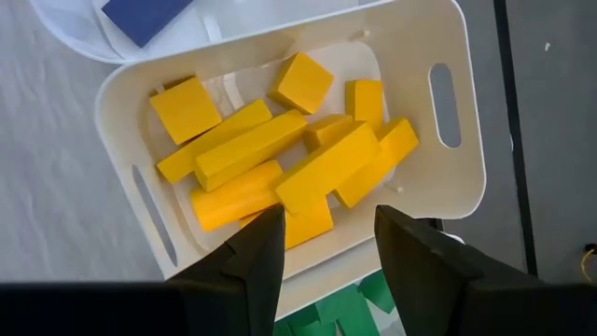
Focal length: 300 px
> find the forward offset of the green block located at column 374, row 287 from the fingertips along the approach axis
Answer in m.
0.114m.
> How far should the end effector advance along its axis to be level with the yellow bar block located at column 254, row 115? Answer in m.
0.098m.
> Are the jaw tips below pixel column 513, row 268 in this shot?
No.
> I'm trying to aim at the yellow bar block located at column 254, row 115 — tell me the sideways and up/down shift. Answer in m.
0.038m to the left, then 0.019m up.
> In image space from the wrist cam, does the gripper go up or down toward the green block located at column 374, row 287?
Down.
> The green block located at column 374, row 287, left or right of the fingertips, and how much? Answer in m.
0.058m to the right.
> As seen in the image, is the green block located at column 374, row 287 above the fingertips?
No.
